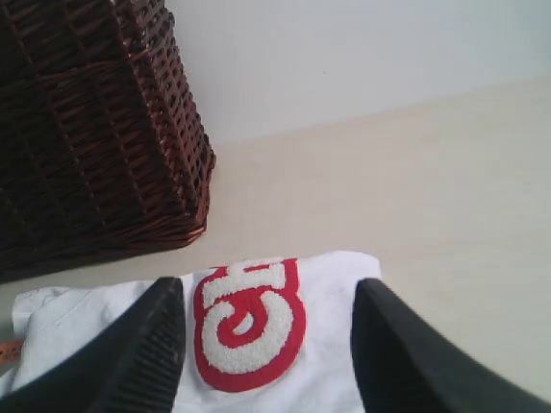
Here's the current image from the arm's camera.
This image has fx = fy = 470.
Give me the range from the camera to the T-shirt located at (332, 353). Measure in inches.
Approx. 12.4 in
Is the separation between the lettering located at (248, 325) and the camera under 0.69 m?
Yes
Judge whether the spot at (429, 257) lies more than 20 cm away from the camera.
Yes
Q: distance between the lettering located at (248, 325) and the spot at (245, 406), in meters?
Approx. 0.055 m
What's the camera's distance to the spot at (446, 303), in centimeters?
Approx. 36.6 cm
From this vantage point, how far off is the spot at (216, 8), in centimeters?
Approx. 59.2 cm
